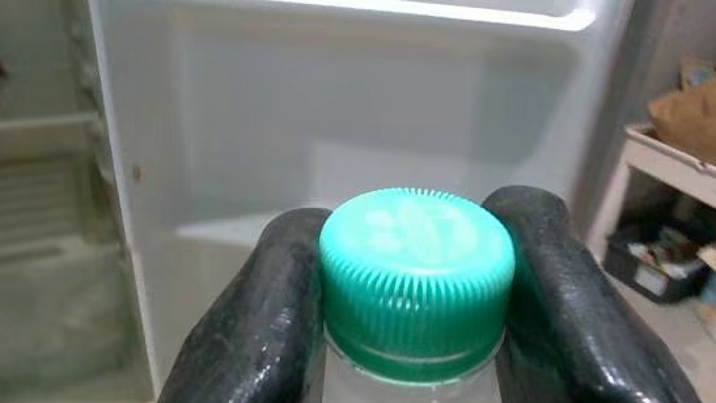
### Planning a pinch grasp on the green cap at (x=415, y=259): how wide is it? Measure in cm. Answer in JSON.
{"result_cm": 2.6}

